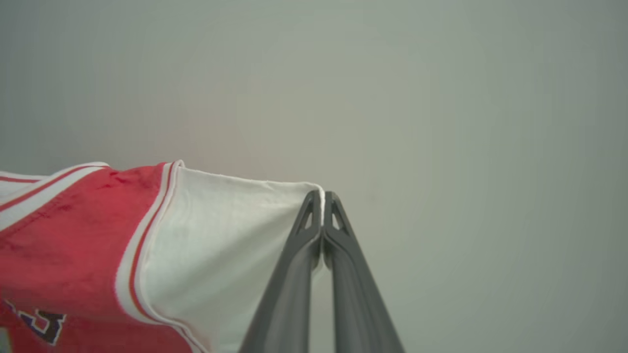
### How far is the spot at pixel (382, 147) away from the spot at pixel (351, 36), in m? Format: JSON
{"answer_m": 0.133}

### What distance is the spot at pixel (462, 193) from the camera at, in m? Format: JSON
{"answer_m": 0.292}

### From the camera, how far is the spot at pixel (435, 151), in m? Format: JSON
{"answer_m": 0.288}

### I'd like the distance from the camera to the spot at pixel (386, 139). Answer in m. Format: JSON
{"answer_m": 0.291}

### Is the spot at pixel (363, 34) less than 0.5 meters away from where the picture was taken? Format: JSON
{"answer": true}

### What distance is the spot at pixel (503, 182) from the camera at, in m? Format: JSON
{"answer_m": 0.283}

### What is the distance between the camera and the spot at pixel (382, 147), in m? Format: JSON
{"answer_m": 0.294}

